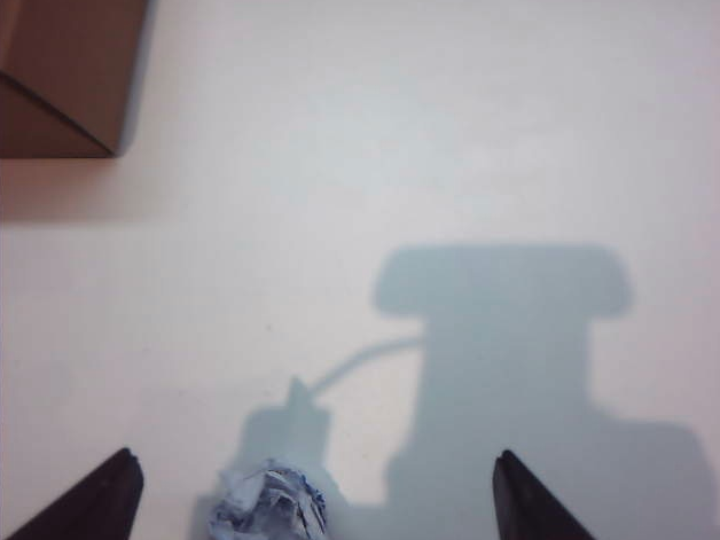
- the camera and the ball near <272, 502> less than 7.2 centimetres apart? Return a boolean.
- false
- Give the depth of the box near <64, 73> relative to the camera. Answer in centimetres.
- roughly 18.4 centimetres
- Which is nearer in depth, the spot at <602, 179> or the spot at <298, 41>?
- the spot at <602, 179>
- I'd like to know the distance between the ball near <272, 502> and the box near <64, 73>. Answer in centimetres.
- roughly 16.0 centimetres
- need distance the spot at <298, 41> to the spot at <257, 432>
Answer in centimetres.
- roughly 15.8 centimetres
